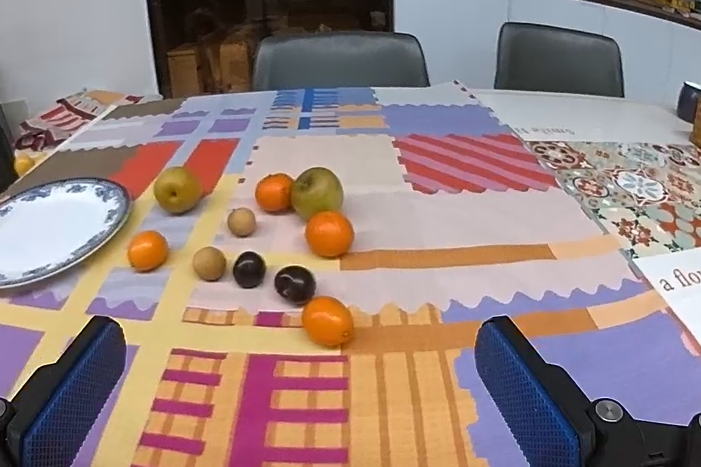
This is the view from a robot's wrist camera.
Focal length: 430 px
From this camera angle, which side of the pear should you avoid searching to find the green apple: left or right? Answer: Left.
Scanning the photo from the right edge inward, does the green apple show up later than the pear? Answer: No.
